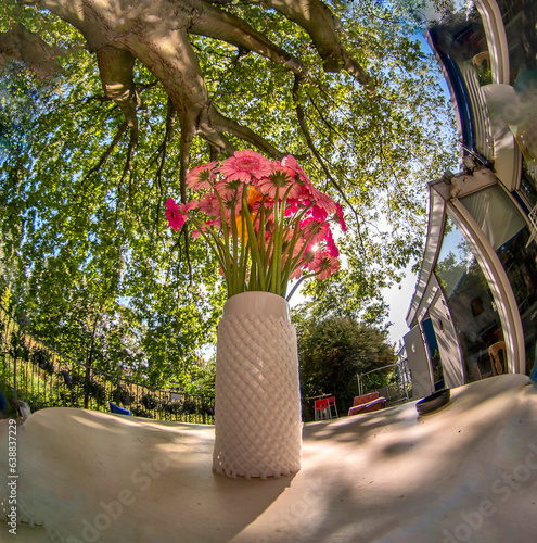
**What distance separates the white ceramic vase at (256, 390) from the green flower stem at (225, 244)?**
Estimated: 228 millimeters.

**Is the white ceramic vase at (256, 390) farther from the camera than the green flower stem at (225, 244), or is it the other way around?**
That would be the green flower stem.

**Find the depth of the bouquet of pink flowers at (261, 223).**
Approximately 734 millimeters.

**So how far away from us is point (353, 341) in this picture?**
It's roughly 1020 millimeters from the lens.

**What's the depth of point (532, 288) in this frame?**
Estimated at 696 millimeters.

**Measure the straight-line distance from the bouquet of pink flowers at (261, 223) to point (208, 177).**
Somewhere around 109 millimeters.

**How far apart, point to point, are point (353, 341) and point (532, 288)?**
About 397 millimeters.

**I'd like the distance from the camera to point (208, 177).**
About 753 millimeters.

